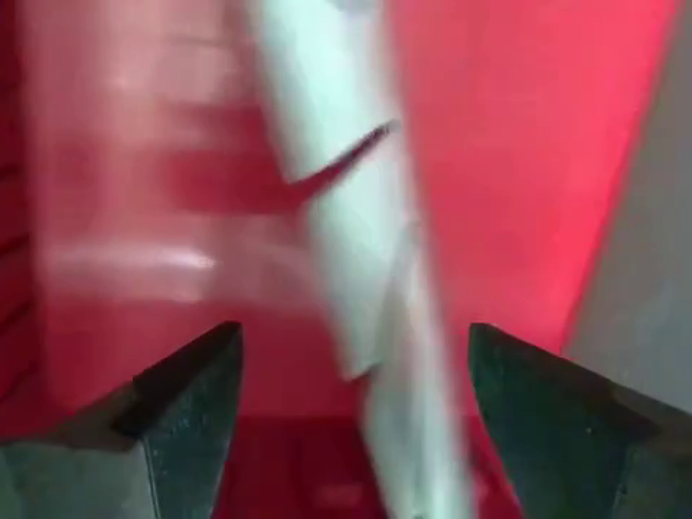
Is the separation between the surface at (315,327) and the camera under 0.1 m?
no
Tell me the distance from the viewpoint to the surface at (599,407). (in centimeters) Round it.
7
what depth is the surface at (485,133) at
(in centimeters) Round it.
24
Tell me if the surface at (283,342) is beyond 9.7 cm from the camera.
yes
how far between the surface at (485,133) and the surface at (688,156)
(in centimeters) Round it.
10
